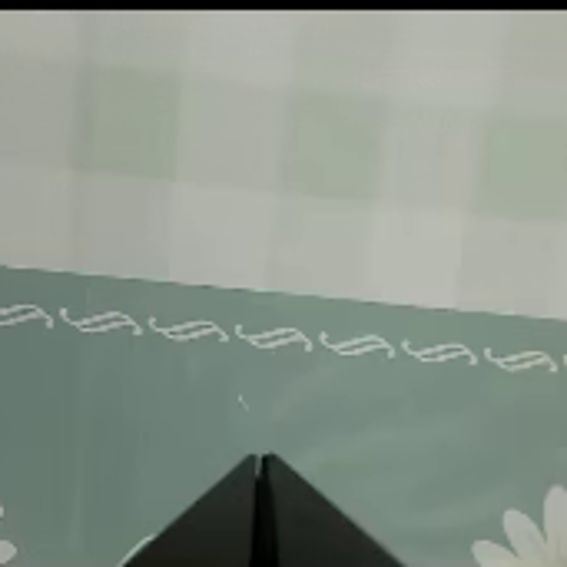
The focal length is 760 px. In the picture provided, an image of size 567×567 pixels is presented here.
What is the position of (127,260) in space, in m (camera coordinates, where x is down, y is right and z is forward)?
(-0.010, -0.065, 0.314)

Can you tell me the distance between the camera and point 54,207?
307 millimetres

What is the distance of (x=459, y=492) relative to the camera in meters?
0.350

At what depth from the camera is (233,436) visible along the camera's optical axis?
1.095 ft

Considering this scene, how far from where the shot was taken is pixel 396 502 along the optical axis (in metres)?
0.348

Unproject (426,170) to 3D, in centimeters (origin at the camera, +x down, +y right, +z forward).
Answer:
(-4.6, 5.9, 32.1)

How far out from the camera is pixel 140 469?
33.1 cm

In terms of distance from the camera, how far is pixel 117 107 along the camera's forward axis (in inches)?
11.92

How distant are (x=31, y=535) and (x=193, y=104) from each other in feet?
0.661

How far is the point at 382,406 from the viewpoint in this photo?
1.110 ft

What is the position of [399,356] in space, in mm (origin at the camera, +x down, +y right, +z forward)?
(32, 51, 335)

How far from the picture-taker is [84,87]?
0.985 ft

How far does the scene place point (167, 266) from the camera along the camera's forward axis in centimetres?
31.7

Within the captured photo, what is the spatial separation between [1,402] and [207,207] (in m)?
0.122

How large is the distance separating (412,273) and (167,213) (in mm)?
107

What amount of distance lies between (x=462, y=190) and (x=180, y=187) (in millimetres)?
117

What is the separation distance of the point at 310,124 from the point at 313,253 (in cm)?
5.3

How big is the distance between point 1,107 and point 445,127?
0.178 meters
